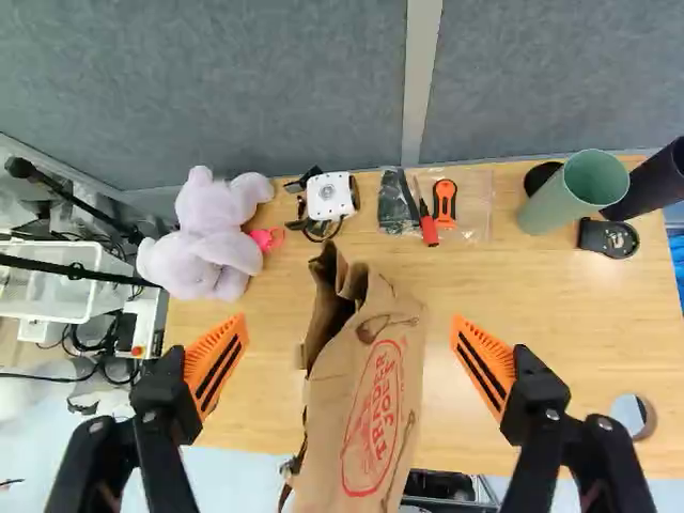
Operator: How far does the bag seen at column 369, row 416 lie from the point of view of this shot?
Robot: It's about 12.8 inches away.
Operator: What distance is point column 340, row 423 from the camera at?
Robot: About 9.5 inches from the camera.
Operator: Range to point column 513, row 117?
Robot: Estimated at 18.8 inches.
